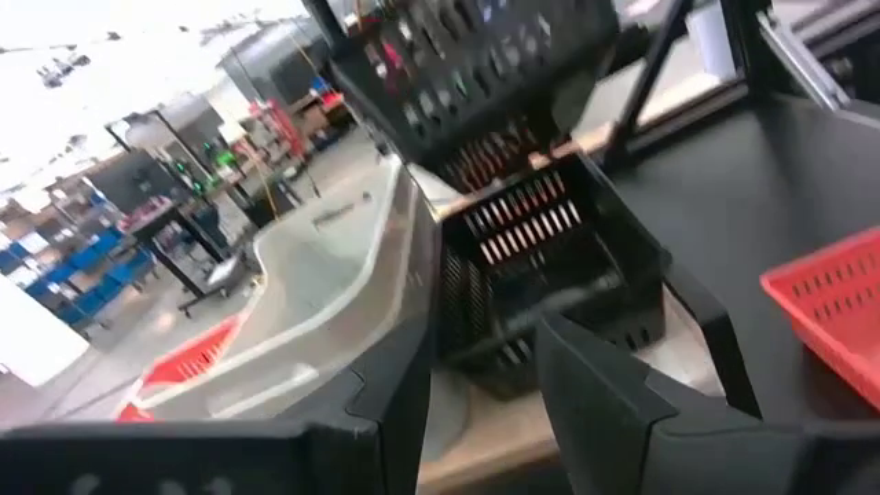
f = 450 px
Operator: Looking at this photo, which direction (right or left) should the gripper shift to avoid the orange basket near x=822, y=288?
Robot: Left.
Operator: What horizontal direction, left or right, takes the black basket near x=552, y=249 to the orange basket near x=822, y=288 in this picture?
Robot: Right.
